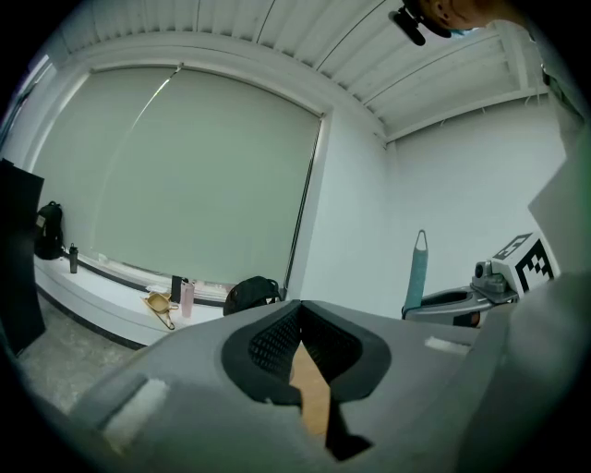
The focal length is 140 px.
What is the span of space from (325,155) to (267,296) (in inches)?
48.51

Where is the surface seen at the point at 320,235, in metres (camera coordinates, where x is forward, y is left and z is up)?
(1.090, -0.185, -0.003)

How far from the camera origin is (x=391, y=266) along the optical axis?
1.386 meters

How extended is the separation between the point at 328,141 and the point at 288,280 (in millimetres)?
1333

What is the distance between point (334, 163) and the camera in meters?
1.164

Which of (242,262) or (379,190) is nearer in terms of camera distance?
(242,262)

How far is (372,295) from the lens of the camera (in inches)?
55.89

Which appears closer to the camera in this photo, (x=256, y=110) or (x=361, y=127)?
(x=256, y=110)

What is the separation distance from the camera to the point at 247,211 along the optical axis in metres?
1.040

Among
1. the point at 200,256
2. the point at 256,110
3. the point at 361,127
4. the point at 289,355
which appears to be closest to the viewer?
the point at 289,355

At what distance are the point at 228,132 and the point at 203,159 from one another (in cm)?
31.5

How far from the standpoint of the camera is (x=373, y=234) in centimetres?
139.9

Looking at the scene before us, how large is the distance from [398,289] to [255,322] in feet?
5.613

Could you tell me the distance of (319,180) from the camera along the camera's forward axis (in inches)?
44.54

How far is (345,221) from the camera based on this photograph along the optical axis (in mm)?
1211

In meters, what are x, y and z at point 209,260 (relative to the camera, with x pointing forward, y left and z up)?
(0.920, 0.650, -0.187)

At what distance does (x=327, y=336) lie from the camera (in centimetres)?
7.0
